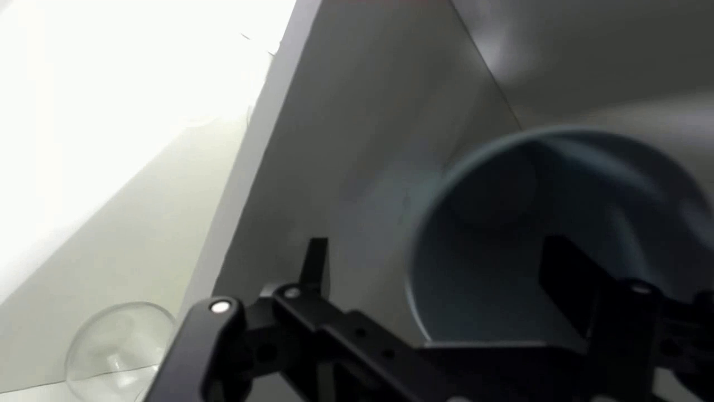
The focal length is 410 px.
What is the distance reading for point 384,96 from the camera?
0.170 meters

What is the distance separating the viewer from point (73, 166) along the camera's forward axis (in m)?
0.314

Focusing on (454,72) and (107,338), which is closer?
(454,72)

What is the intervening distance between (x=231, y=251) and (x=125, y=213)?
0.278m

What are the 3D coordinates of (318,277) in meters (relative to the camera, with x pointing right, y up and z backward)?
(-0.013, -0.023, -0.128)

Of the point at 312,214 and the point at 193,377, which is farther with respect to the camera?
the point at 312,214

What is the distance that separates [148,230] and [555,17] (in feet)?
1.177

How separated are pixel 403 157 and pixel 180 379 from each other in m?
0.144

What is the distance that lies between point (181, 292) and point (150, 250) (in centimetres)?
5.8

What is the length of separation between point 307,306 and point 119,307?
327mm

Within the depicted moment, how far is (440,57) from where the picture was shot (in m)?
0.198

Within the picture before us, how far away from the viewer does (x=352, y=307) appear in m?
0.212

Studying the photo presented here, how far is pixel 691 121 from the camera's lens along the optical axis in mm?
226

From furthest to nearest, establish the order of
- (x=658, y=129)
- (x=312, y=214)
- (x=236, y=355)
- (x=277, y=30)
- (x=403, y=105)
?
(x=277, y=30)
(x=658, y=129)
(x=403, y=105)
(x=312, y=214)
(x=236, y=355)

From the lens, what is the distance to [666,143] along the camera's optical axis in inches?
10.51

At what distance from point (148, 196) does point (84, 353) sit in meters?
0.142

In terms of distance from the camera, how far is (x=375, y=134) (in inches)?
6.91

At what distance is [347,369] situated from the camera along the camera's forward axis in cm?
8.7

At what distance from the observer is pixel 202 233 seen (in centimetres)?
42.0

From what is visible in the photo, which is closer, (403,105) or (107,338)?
(403,105)

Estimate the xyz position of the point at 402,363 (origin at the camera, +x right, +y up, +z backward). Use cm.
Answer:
(0.8, -3.1, -8.1)

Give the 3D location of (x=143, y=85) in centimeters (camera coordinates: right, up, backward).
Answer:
(-17.8, 9.8, -33.6)

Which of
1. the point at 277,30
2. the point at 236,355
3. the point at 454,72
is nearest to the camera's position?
the point at 236,355
